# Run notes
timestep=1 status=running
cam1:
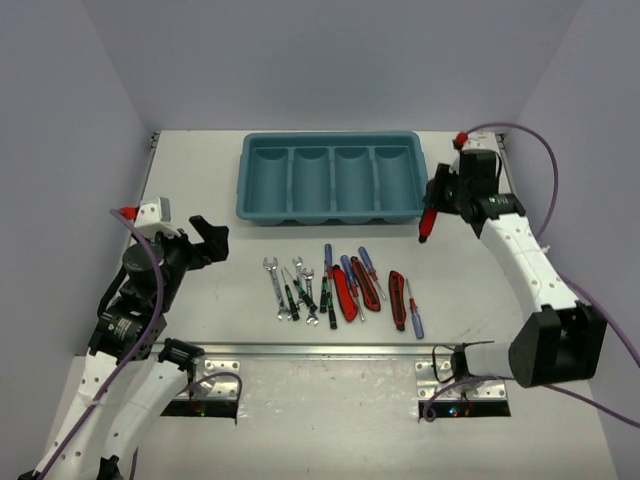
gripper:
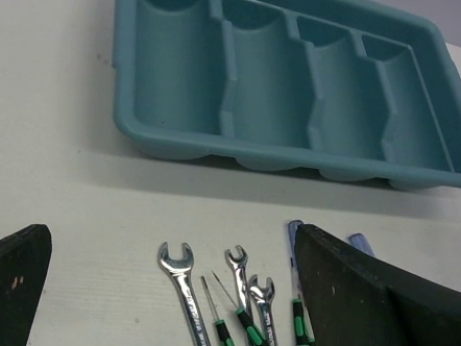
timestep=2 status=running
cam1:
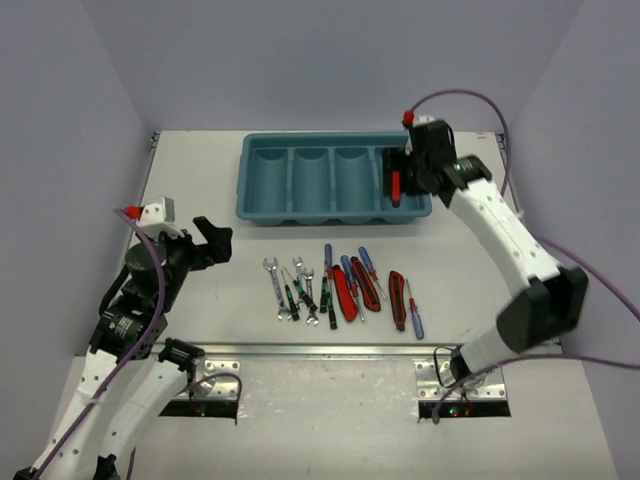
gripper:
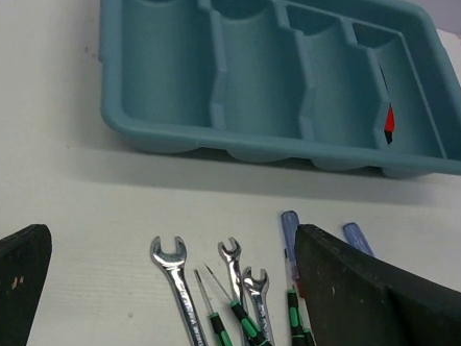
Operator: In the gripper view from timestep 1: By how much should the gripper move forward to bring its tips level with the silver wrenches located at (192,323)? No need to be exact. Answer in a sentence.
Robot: The silver wrenches located at (192,323) are 3 inches ahead.
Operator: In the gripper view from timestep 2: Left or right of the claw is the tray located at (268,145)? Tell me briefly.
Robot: Easy: right.
